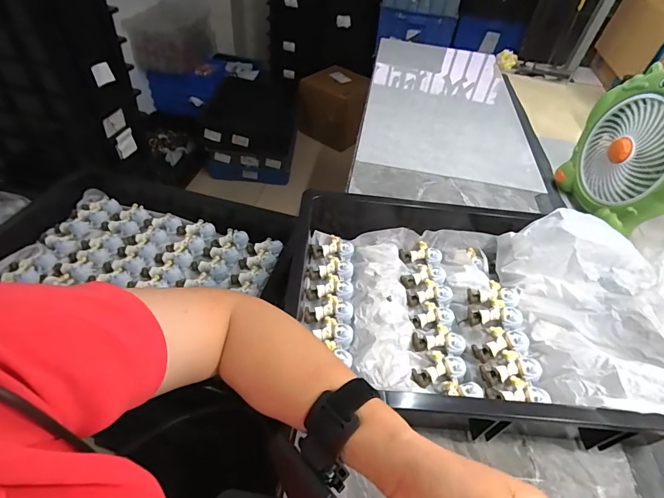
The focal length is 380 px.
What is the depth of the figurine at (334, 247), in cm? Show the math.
Edge pixels: (310, 243), (353, 253)
Actual size ≈ 6.5 cm
Size in the image = sqrt((353 - 310)^2 + (253 - 243)^2) = 44 px
Depth = focal length * actual size / size in the image = 380 * 6.5 / 44 = 56.1 cm
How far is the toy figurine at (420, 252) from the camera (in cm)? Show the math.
Edge pixels: (399, 252), (441, 253)
Actual size ≈ 6.2 cm
Size in the image = sqrt((441 - 399)^2 + (253 - 252)^2) = 42 px
Depth = focal length * actual size / size in the image = 380 * 6.2 / 42 = 56.1 cm
